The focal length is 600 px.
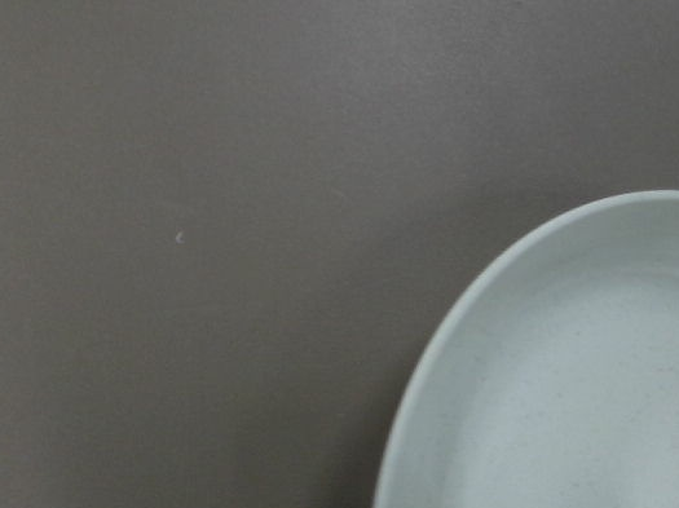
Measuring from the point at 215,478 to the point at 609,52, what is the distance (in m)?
0.187

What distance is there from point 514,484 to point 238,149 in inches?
4.74

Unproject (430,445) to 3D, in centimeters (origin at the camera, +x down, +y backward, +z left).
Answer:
(5.1, -15.9, -2.4)

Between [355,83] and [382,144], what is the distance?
0.020 m

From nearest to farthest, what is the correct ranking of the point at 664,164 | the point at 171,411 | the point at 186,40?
1. the point at 171,411
2. the point at 186,40
3. the point at 664,164

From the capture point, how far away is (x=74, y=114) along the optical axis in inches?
6.31

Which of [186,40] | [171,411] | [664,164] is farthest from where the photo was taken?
[664,164]

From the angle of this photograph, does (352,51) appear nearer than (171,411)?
No

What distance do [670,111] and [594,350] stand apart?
96 millimetres

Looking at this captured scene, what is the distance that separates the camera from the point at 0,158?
0.154 metres

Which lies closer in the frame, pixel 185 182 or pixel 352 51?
pixel 185 182

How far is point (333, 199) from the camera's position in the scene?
17.2 cm

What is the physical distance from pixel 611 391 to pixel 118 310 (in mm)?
139

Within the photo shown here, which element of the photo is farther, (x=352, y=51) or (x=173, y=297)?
(x=352, y=51)

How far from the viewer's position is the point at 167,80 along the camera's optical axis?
0.551 feet

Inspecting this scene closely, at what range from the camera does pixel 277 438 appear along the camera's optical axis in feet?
0.510

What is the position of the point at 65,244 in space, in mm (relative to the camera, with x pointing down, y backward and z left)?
(-2, -153, 69)

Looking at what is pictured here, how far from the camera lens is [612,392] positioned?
0.174 m

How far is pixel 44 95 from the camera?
15.9 cm

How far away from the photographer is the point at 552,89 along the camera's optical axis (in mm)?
198

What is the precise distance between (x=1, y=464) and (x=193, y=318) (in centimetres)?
5.3

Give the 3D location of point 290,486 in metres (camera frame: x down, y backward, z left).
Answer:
(0.059, -0.154, 0.012)

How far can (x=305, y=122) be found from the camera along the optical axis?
6.89 inches
